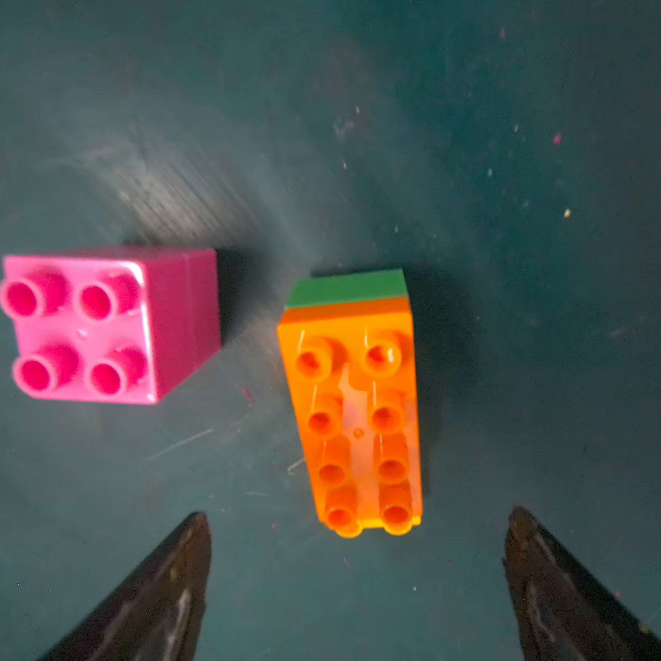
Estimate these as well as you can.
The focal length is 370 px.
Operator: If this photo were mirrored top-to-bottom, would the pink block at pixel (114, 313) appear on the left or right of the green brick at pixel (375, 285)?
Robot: Left.
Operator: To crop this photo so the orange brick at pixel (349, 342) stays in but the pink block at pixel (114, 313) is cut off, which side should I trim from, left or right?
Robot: Left.
